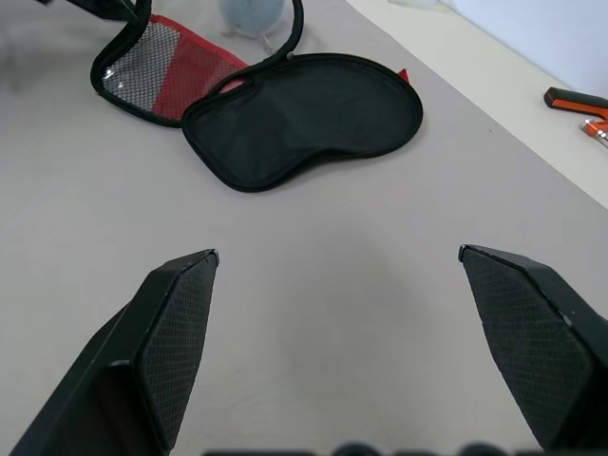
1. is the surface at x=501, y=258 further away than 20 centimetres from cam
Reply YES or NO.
NO
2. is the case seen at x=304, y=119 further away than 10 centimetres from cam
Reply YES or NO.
YES
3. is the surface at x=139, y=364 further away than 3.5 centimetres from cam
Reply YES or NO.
YES
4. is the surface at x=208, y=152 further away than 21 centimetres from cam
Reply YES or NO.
YES
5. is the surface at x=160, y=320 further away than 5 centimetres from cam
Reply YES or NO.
YES
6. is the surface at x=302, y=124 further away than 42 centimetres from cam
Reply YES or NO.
NO
